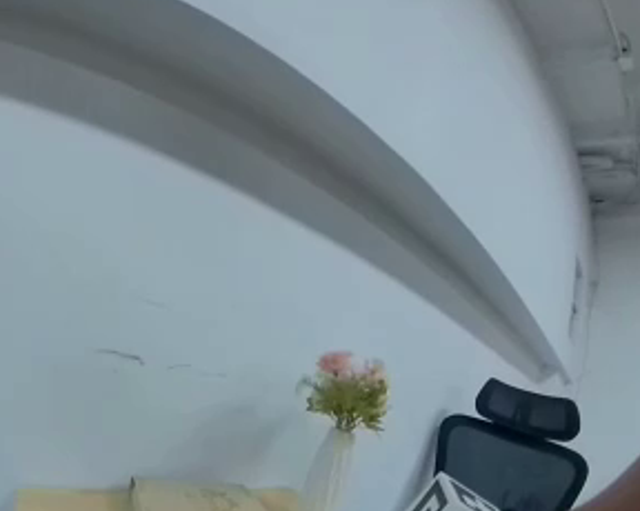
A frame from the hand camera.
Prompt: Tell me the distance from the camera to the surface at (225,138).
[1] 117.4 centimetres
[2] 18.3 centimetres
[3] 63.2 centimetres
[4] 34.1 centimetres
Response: [3]

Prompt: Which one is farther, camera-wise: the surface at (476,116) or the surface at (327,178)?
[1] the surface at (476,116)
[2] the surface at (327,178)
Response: [1]

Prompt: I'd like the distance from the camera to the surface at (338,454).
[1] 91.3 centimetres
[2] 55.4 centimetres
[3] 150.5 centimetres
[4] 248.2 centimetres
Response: [2]

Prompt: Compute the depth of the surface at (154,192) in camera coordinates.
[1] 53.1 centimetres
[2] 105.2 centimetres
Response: [1]

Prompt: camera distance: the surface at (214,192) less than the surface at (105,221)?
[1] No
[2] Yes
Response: [1]

